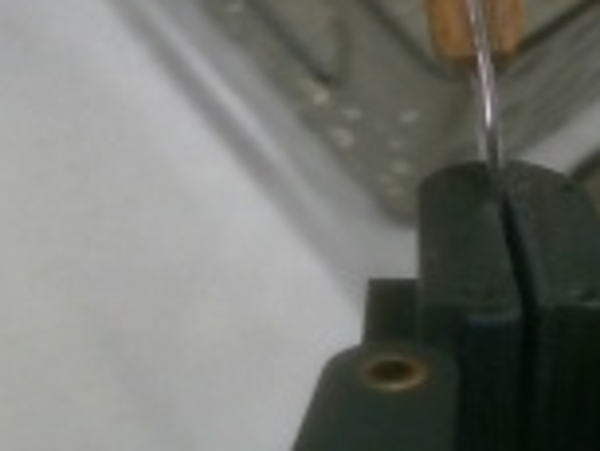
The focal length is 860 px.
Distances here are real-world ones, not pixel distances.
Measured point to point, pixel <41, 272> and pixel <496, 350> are 18.1 centimeters apart.
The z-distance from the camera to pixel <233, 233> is 24.3 centimeters.
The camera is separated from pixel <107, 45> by 26.8 centimeters.
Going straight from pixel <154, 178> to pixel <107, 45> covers 5.0 centimeters.
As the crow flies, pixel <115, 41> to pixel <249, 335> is 10.4 centimeters.
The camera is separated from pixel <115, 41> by 27.0 centimeters.
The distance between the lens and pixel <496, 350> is 7.5 centimeters.
